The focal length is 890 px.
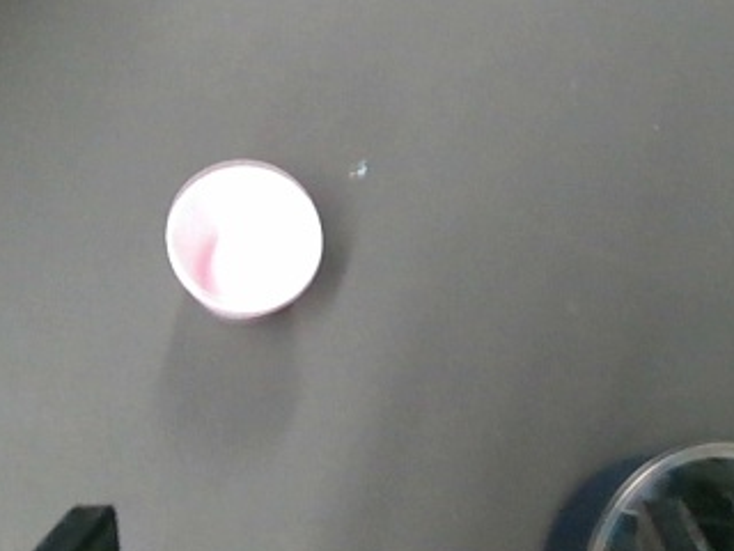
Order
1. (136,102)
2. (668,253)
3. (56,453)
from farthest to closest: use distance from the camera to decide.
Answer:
(668,253), (136,102), (56,453)

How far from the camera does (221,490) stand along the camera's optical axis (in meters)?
0.51

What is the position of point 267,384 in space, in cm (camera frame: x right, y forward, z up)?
(-5.6, 52.1, -6.2)

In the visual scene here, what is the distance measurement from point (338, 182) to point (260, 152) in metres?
0.05

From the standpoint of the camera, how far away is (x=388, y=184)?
1.837 ft

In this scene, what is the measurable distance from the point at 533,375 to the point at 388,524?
4.92 inches

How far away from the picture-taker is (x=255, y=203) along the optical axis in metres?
0.48

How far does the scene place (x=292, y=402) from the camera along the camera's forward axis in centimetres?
52.2

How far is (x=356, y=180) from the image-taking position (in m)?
0.56

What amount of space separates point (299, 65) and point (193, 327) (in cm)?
17.8

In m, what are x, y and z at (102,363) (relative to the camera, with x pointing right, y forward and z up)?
(-0.146, 0.509, -0.048)

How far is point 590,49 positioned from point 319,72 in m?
0.19

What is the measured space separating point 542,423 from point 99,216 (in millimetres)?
290

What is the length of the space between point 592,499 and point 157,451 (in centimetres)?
24.8

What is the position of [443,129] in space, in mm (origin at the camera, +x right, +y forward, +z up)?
(50, 574, 95)

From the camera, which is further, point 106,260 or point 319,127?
point 319,127

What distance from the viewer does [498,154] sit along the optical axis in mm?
577

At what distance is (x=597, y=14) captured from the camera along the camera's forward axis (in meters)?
0.61

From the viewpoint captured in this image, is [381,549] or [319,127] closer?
[381,549]

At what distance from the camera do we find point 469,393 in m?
0.54

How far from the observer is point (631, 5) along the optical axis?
620mm

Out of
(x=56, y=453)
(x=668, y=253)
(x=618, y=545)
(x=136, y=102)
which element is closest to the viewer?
(x=618, y=545)

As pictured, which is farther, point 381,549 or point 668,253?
point 668,253
